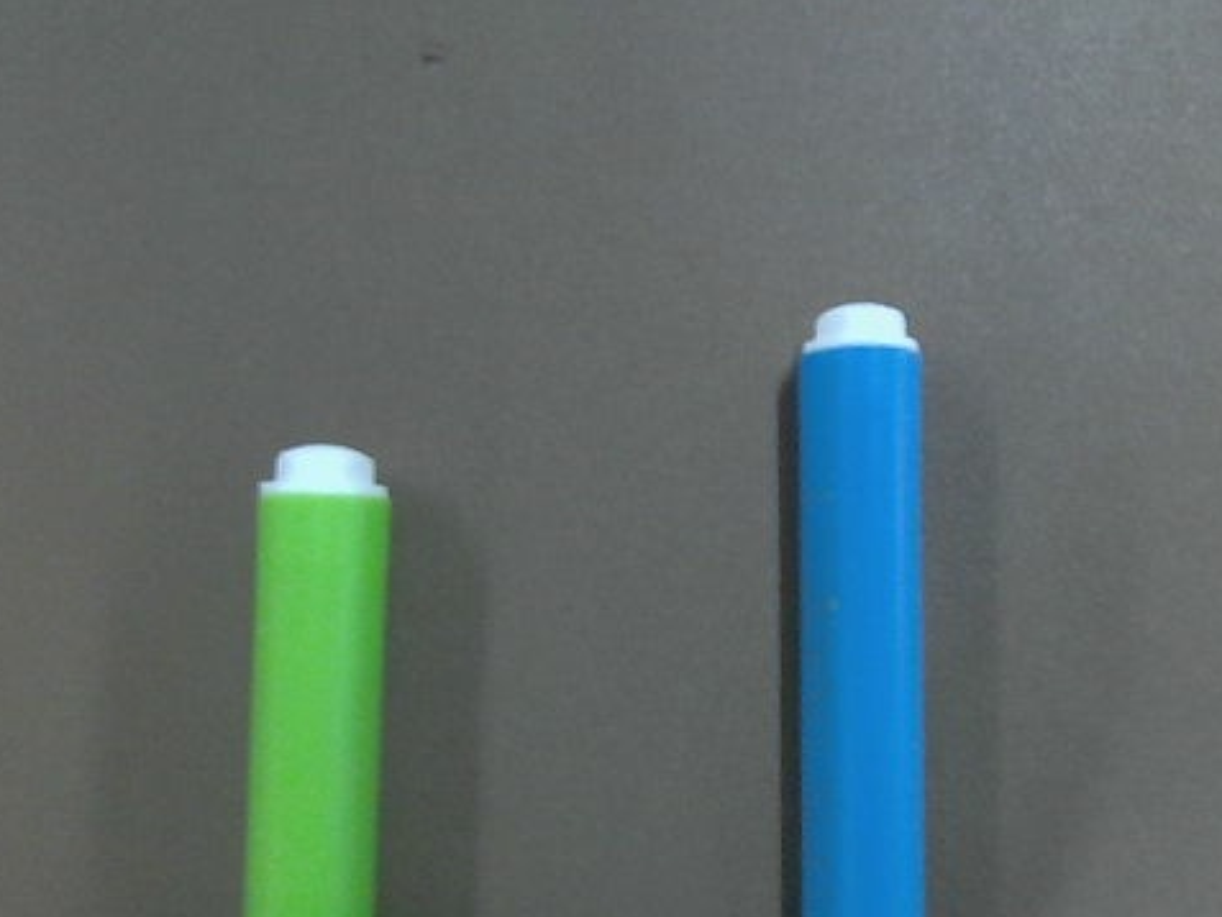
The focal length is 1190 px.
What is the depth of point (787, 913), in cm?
15.6
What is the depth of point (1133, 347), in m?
0.163
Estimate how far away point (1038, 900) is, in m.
0.158
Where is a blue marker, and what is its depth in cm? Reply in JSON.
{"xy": [859, 365], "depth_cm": 14.9}
